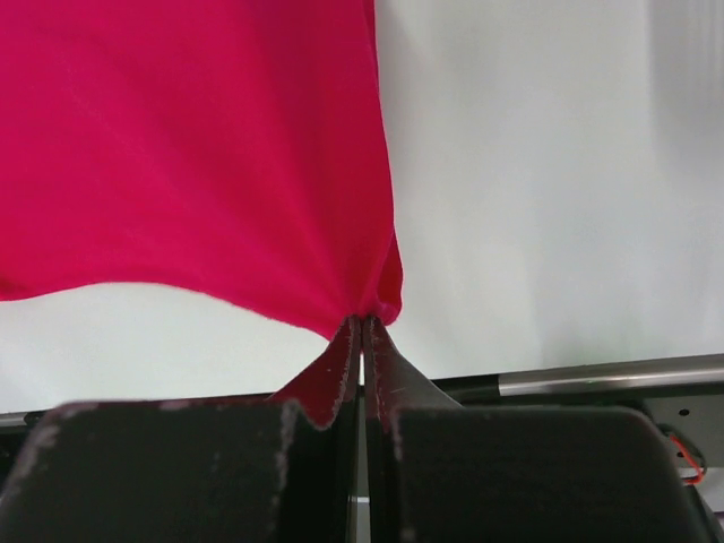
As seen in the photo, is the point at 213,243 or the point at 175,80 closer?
the point at 175,80

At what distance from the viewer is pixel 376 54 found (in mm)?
234

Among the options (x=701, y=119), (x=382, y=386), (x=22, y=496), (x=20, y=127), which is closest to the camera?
(x=22, y=496)

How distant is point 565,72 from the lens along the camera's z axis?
226 mm

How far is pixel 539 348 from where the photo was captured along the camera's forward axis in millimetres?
309

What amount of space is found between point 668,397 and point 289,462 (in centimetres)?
34.4

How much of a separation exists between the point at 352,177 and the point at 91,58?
0.167 m

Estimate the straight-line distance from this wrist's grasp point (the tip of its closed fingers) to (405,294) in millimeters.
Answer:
161

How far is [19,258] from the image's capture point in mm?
331

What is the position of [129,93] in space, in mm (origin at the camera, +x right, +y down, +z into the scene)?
(-140, -107, 257)

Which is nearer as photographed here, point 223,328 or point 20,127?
point 20,127

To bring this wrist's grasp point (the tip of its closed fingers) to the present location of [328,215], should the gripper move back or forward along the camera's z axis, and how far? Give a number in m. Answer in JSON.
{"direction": "forward", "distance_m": 0.113}

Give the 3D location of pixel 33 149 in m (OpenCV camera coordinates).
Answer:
(-0.221, -0.082, 0.289)

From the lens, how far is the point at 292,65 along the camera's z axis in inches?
9.12

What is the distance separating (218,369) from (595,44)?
347mm

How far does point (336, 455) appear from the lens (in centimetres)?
5.1

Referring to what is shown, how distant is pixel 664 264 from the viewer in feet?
0.867

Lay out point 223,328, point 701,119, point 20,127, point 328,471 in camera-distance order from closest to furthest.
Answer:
point 328,471 < point 701,119 < point 20,127 < point 223,328

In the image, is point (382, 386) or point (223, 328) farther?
point (223, 328)

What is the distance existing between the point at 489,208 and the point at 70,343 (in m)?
0.379

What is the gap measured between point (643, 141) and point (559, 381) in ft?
0.552

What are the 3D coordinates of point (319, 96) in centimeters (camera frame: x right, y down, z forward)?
(-2.6, -9.6, 23.8)

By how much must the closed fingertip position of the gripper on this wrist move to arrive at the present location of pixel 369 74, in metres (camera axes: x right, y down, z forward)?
(0.002, -0.123, 0.083)

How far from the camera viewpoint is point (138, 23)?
9.35 inches

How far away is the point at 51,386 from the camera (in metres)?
0.431

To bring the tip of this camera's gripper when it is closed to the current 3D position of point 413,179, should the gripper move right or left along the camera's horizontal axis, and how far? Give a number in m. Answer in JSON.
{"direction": "right", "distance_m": 0.029}

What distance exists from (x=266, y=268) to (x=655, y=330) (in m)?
0.258
